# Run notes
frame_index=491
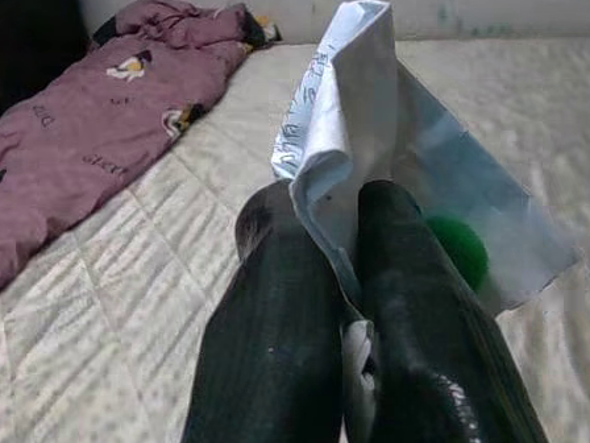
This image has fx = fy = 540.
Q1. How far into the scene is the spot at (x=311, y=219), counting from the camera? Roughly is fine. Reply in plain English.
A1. Close to 7 cm.

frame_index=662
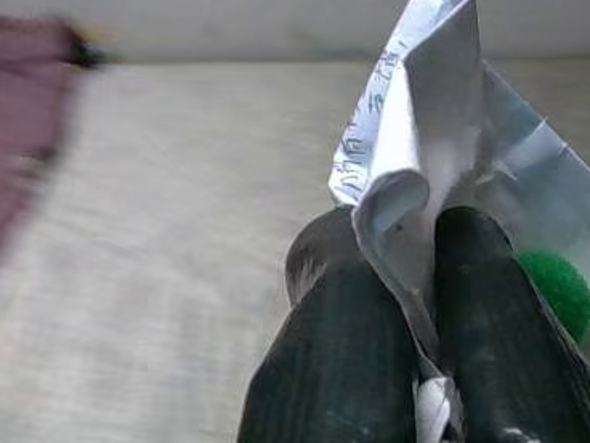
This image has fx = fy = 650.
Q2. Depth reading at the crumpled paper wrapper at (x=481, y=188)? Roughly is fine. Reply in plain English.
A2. Roughly 11 cm.

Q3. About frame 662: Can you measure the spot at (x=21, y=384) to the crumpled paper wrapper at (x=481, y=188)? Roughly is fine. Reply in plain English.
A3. Somewhere around 62 cm.

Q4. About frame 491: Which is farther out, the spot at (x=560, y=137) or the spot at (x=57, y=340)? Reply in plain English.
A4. That would be the spot at (x=560, y=137).

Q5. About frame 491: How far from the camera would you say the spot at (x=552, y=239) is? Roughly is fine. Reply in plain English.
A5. Around 11 cm.

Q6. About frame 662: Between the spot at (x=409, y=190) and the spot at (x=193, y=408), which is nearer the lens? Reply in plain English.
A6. The spot at (x=409, y=190), by the look of it.

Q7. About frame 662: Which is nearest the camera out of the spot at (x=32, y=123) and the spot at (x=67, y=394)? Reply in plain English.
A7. Looks like the spot at (x=67, y=394).

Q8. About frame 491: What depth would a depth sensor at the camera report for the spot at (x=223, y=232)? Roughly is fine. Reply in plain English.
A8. The depth is 66 cm.

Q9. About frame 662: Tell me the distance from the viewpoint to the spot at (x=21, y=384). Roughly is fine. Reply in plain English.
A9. 64 cm or so.

